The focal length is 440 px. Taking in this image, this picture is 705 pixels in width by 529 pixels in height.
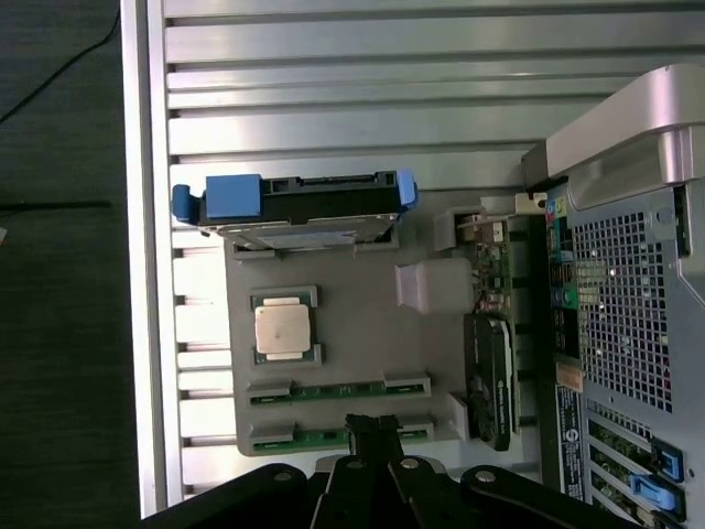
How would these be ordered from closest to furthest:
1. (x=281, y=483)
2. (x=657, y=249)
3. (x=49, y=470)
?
(x=281, y=483) < (x=657, y=249) < (x=49, y=470)

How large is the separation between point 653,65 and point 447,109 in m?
0.189

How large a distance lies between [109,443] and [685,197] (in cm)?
136.5

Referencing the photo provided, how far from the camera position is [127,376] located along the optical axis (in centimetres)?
118.0

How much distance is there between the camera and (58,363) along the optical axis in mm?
1184

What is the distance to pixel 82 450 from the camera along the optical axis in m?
1.174

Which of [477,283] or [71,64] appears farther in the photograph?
[71,64]

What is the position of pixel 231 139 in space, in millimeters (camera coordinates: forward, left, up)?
(371, 103, 112)

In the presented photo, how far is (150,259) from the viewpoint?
369 mm

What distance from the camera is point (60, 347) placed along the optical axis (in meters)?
1.186

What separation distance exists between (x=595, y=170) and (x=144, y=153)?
1.163ft

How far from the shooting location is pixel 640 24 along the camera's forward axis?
38.0 centimetres

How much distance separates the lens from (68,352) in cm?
118.5

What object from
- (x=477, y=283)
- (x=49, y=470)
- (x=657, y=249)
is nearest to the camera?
(x=657, y=249)

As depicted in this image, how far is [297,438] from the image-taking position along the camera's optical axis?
1.135 feet

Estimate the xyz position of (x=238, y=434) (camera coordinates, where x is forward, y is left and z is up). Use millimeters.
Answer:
(359, 94, -137)

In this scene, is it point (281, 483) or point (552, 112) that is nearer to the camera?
point (281, 483)

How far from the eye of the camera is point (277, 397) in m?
0.339

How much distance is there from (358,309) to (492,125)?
0.648ft

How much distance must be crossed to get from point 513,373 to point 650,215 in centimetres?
12.6

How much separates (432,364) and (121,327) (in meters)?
1.085

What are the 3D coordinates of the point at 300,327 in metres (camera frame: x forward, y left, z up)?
(0.346, 0.041, -0.046)

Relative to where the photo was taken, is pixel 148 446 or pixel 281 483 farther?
pixel 148 446
